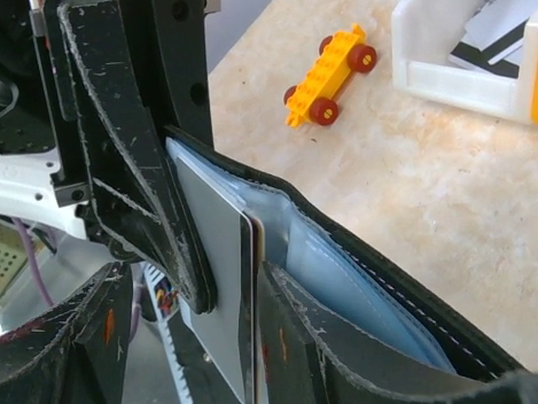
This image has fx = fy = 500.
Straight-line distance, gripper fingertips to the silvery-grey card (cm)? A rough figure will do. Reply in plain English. Straight-line range from the fingertips to the silvery-grey card: 2 cm.
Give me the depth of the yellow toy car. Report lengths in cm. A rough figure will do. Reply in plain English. The scene depth at the yellow toy car is 50 cm.
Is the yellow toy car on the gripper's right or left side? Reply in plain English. To bring the tool in line with the yellow toy car, nudge it right.
